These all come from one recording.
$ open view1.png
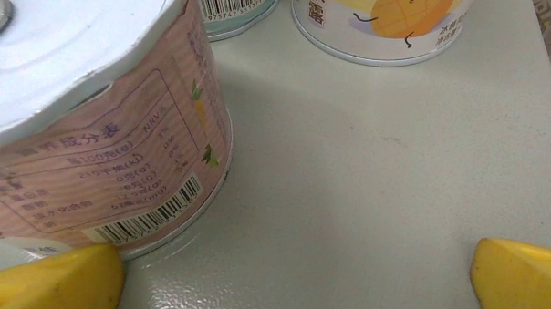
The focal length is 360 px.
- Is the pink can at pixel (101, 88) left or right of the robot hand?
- Left
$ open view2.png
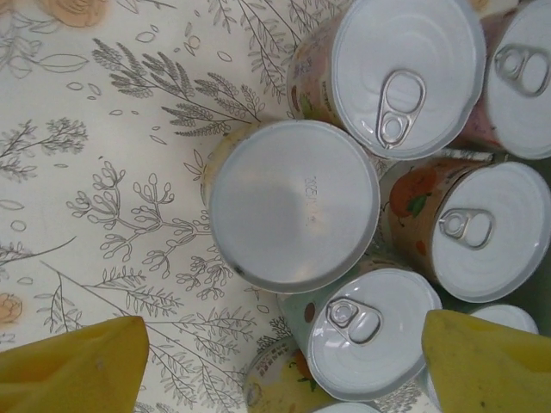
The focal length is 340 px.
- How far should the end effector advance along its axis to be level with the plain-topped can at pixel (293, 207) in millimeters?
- 56 mm
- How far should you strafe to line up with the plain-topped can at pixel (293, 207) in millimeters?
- Right by 4 mm
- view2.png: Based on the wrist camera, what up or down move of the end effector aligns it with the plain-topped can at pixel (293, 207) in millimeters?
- Up by 11 mm
